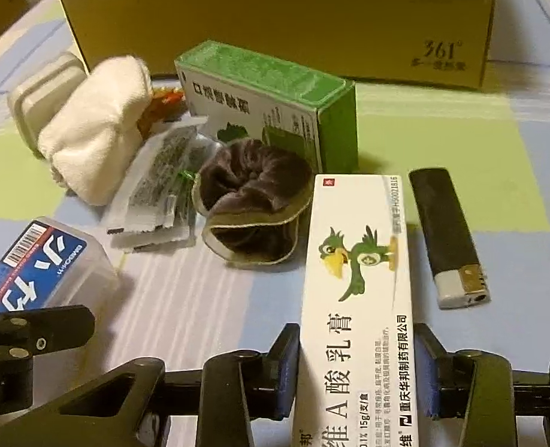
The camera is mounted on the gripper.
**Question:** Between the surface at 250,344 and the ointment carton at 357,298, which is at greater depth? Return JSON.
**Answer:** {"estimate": "surface at 250,344"}

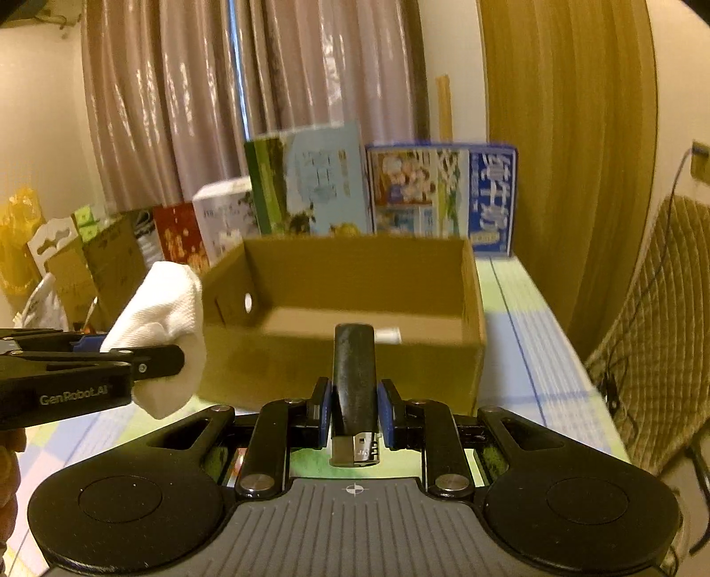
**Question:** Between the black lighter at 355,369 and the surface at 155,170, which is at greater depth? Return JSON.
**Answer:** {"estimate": "surface at 155,170"}

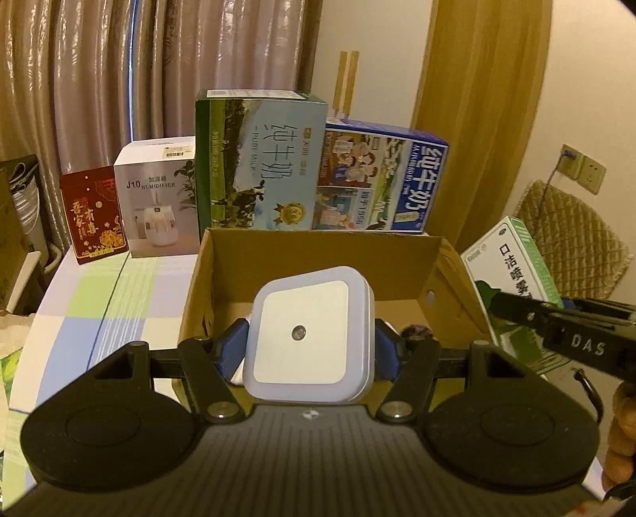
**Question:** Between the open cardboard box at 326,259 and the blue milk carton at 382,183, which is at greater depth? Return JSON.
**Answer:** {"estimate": "blue milk carton"}

